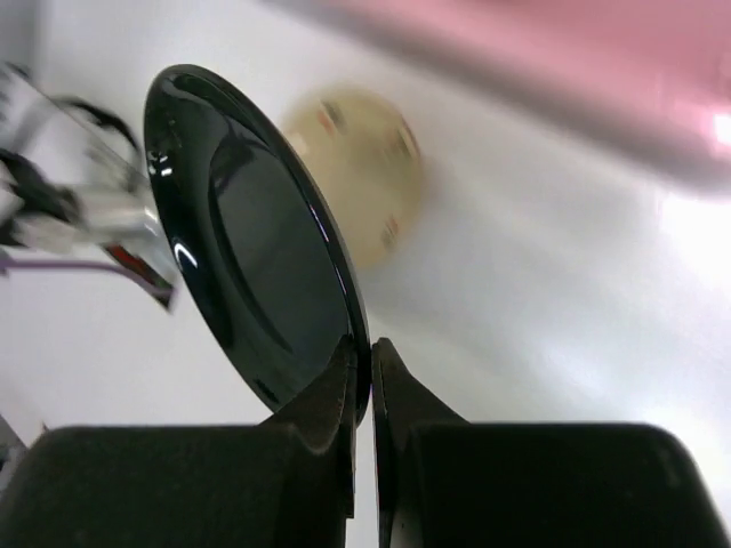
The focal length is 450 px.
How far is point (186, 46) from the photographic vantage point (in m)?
0.439

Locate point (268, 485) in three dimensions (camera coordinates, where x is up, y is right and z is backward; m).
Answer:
(-0.015, -0.007, -0.032)

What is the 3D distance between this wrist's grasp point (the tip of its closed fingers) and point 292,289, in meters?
0.051

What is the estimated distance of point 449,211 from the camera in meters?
0.340

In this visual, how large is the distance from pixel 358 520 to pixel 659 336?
0.901 ft

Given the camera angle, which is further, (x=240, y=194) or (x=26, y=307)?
(x=26, y=307)

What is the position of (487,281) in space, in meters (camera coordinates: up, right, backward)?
(-0.001, 0.085, -0.336)

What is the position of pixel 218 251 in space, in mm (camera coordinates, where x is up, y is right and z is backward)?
(13, -74, -215)

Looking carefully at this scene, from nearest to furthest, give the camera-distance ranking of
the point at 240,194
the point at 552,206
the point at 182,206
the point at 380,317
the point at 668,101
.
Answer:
1. the point at 240,194
2. the point at 182,206
3. the point at 668,101
4. the point at 552,206
5. the point at 380,317

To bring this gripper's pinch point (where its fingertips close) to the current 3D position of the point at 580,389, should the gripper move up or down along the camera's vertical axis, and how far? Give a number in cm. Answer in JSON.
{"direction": "down", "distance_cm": 5.7}

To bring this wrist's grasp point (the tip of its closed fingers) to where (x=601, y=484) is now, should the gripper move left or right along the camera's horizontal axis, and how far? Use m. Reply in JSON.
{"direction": "right", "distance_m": 0.019}

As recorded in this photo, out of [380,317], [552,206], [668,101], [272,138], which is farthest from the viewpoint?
[380,317]

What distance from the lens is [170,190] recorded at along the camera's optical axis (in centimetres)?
21.4

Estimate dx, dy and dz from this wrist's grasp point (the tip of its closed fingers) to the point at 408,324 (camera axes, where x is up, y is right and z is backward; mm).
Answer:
(-16, 32, -227)

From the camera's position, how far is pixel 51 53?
0.556m

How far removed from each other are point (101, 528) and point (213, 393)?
0.525m

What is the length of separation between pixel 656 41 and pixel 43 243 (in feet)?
1.721

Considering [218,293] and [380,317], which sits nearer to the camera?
[218,293]

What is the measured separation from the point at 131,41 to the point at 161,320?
310 millimetres

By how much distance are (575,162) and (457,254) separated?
102mm

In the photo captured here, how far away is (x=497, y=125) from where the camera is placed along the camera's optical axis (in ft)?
1.018

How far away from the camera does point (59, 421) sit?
72.4 centimetres

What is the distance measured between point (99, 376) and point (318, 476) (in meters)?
0.711

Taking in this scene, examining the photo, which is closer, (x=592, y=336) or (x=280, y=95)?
(x=592, y=336)

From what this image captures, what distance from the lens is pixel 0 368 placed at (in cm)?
79.6

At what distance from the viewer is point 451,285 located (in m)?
0.350

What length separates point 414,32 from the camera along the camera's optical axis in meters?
0.325
